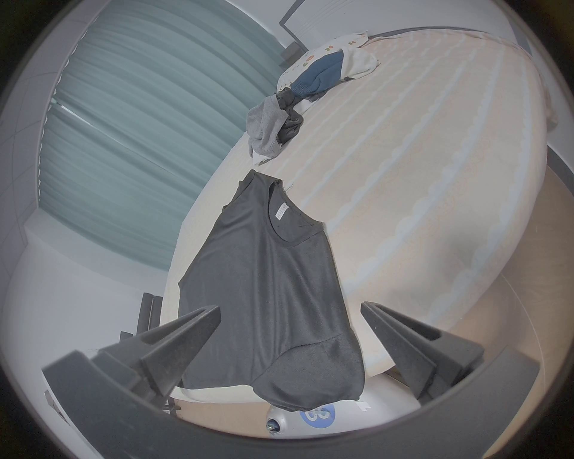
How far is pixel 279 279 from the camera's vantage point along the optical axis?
22.5 centimetres

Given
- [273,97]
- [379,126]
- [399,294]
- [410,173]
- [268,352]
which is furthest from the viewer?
[273,97]

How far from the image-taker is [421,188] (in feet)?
0.447

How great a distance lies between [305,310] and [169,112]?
6.195 ft

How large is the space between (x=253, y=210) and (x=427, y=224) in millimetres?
328

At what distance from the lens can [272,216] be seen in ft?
0.997

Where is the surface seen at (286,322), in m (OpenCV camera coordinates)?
(0.000, 0.120, 0.183)

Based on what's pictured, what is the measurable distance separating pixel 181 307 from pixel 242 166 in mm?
637

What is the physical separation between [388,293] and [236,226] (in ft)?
1.178

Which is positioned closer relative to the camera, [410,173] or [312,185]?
[410,173]

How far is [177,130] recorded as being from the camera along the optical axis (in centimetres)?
117.5

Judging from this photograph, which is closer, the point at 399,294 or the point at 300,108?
the point at 399,294

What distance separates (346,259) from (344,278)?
2.3 centimetres

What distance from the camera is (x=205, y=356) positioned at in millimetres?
267

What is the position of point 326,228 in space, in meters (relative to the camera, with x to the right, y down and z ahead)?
(0.055, -0.001, 0.212)

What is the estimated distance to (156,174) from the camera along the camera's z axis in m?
1.357

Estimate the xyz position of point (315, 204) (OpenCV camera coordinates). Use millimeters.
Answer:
(47, -40, 243)

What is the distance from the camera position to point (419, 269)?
0.114 meters

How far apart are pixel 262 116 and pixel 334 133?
9.08 inches

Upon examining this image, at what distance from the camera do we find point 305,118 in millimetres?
423

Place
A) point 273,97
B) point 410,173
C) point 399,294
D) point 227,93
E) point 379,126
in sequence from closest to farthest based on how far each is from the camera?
point 399,294, point 410,173, point 379,126, point 273,97, point 227,93

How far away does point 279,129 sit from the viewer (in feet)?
1.256

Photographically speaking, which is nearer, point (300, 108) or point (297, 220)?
point (297, 220)
